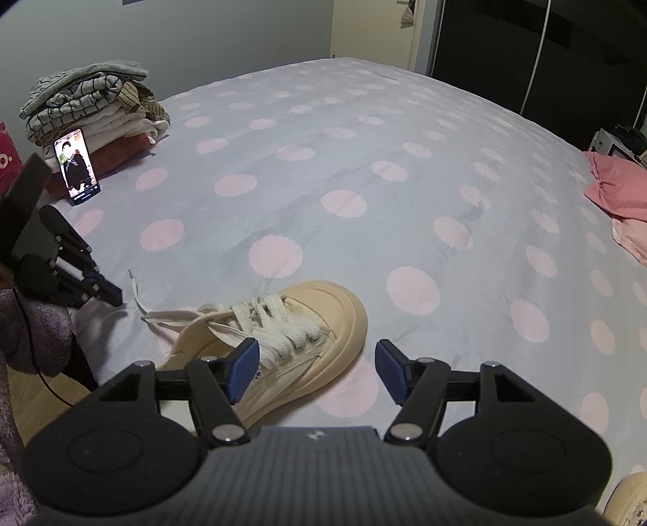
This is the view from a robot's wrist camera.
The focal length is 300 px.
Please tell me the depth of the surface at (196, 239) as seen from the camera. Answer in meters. 0.407 meters.
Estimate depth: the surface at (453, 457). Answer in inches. 1.8 inches.
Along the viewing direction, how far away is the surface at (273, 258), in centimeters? 39.1 centimeters.
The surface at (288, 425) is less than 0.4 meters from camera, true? Yes.
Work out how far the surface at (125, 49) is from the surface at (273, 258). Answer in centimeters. 181.0 centimeters.
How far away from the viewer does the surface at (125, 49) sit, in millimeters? 1103 millimeters.
